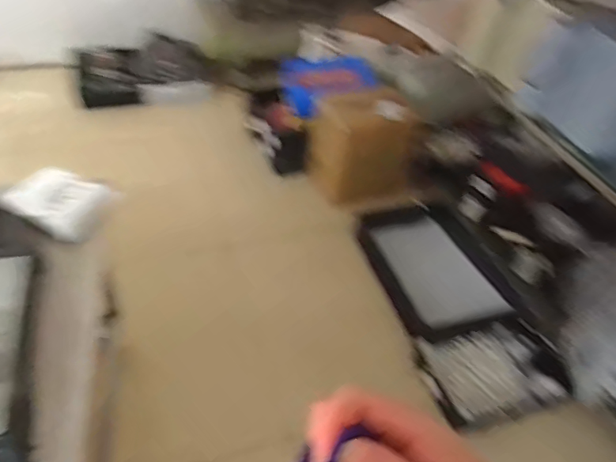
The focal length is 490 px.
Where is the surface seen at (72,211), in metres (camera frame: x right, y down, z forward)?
(-0.503, -0.041, 1.030)

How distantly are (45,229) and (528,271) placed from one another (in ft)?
5.243

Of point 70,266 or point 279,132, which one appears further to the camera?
point 279,132

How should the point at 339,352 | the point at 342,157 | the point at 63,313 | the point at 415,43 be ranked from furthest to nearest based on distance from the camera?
the point at 415,43 > the point at 342,157 > the point at 339,352 > the point at 63,313

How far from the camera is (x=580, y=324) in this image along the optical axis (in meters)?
1.645

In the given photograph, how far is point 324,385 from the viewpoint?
137.8 centimetres

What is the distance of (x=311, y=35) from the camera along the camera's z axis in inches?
103.02

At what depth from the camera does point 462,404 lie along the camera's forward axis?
5.136 feet

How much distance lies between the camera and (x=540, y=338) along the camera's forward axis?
171.3 centimetres

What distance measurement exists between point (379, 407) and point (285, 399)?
3.937ft

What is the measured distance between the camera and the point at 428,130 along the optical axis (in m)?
2.211

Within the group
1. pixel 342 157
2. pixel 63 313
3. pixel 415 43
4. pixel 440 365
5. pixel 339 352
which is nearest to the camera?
pixel 63 313

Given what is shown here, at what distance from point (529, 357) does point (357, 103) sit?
111.6 cm

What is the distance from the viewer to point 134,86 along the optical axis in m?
2.526

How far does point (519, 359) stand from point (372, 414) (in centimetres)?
162.6

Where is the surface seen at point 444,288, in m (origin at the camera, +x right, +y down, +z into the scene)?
(0.500, 0.212, 1.836)

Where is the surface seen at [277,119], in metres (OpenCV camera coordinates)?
(-0.141, -0.508, 2.288)

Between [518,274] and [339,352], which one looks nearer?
[339,352]

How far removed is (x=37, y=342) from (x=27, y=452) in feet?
0.721

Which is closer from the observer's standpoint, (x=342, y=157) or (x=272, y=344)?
(x=272, y=344)

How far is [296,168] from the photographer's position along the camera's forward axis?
231.2 cm

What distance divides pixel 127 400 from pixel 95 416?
0.092 m

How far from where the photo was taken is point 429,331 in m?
1.734
